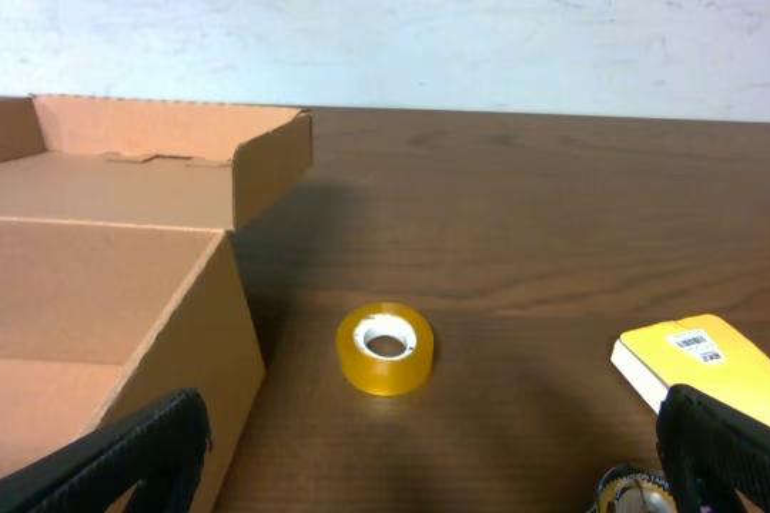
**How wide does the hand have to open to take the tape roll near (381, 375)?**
Roughly 5.3cm

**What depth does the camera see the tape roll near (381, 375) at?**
Roughly 24.9cm

